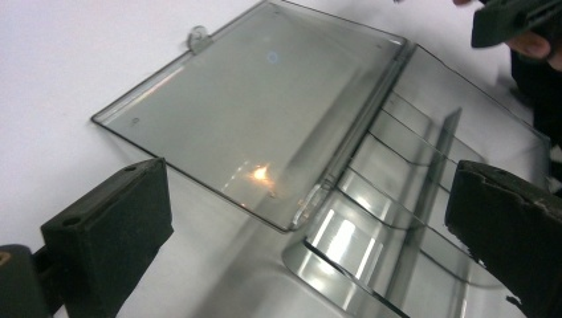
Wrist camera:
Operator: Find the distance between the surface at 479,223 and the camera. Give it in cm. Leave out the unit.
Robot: 7.5
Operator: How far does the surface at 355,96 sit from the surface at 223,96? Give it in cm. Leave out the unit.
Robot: 10.7
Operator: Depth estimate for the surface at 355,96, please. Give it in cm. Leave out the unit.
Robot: 23.2
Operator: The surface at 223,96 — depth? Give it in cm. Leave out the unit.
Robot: 19.2
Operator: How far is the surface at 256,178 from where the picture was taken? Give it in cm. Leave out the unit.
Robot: 17.2
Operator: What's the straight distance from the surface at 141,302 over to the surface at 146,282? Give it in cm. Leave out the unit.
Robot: 0.8
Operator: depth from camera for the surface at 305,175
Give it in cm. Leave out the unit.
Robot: 18.4
